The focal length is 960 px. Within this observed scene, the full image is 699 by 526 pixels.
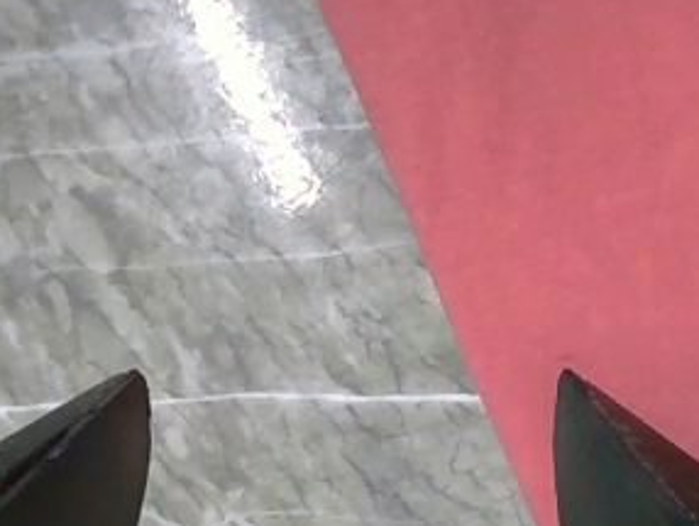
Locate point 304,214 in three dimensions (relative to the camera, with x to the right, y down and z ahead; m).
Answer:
(-0.012, -0.013, 0.267)

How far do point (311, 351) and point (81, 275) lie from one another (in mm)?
75

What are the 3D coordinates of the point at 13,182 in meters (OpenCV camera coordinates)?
(-0.102, -0.024, 0.295)

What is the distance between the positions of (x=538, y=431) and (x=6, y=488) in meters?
0.174

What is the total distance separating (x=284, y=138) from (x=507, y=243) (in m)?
0.068

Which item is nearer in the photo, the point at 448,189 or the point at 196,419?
the point at 448,189

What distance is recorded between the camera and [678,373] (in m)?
0.239

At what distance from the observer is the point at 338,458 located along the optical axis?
26.9 cm

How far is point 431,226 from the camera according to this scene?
254 millimetres

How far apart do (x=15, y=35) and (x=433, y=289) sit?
0.147m

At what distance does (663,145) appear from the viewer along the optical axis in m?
0.235

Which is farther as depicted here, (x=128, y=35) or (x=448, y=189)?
(x=128, y=35)

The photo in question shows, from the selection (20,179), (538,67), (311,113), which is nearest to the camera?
(538,67)

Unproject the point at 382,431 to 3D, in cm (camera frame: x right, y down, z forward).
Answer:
(0.9, 4.6, 26.5)

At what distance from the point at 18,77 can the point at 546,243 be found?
16.5cm

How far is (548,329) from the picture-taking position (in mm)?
247

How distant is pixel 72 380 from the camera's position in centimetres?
29.4

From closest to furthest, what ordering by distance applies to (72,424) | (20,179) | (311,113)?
1. (72,424)
2. (311,113)
3. (20,179)

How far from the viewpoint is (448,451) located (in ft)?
0.851

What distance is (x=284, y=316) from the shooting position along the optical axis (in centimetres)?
27.1

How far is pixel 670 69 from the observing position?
0.233 metres

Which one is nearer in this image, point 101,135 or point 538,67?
point 538,67
